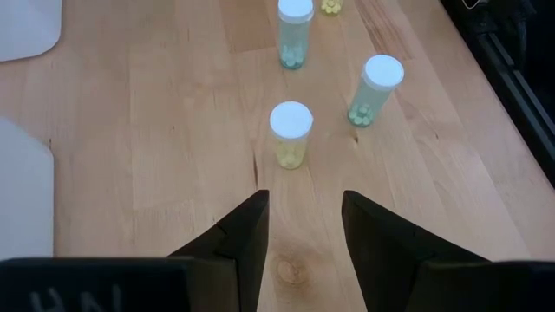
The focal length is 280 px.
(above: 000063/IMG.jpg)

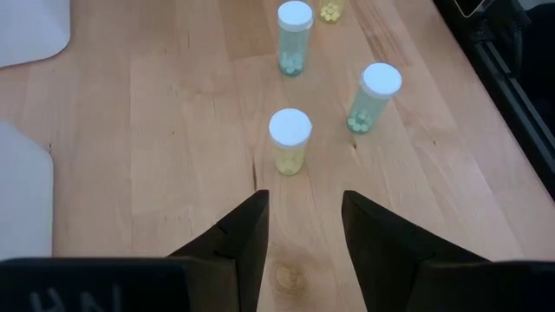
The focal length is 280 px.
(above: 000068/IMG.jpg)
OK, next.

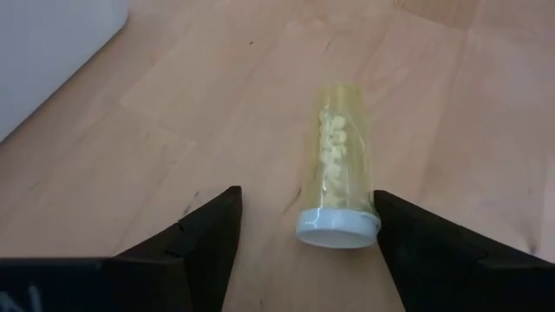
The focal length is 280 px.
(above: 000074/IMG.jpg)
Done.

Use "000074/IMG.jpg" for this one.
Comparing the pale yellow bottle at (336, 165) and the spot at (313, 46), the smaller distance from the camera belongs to the pale yellow bottle at (336, 165).
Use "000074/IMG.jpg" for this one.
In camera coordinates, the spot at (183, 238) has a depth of 6.9 centimeters.
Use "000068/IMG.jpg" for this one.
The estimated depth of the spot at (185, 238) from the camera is 21.3 centimeters.
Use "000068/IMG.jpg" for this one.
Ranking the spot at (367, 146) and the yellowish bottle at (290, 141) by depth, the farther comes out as the spot at (367, 146).
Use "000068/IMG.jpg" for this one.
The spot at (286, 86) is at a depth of 27.4 centimeters.
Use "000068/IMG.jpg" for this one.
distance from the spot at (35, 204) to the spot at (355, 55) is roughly 30.8 centimeters
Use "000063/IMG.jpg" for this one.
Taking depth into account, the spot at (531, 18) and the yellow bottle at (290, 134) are 27.6 centimeters apart.
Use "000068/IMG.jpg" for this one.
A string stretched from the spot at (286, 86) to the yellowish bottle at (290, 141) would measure 11.4 centimeters.
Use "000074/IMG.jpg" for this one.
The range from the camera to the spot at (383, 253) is 9.6 centimeters.
